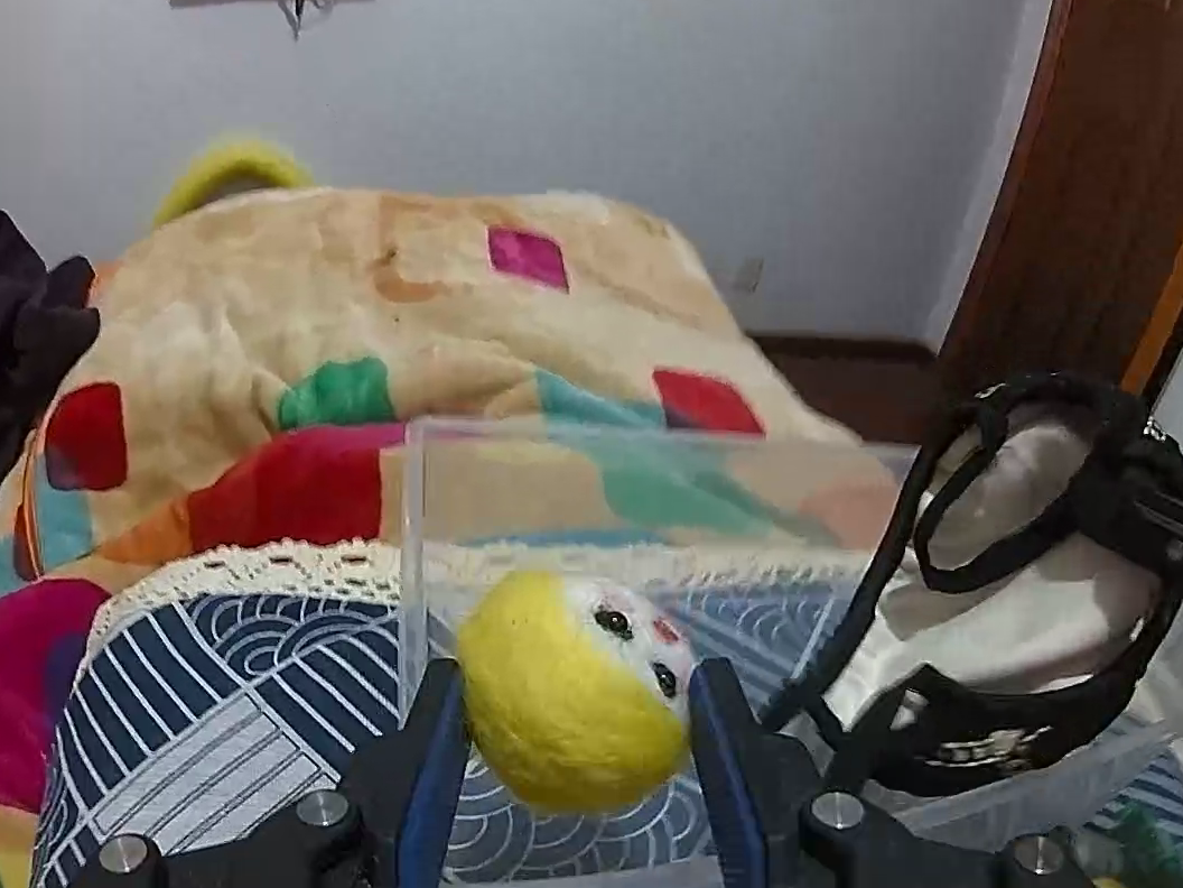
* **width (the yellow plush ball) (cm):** 3.7
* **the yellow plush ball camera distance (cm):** 10.8
